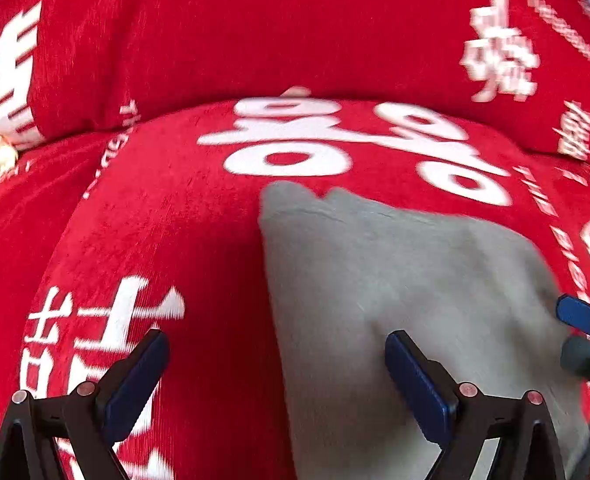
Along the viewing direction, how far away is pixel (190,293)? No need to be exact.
about 7 inches
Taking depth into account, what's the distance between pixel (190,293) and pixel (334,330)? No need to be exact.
about 4 inches
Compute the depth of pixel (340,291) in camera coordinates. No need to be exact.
about 5 inches
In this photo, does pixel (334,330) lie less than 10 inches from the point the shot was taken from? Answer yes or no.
yes
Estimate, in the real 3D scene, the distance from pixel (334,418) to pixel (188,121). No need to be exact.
about 14 inches
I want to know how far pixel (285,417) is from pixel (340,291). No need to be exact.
about 3 inches
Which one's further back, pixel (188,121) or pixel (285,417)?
pixel (188,121)
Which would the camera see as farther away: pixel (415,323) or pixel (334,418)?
pixel (415,323)
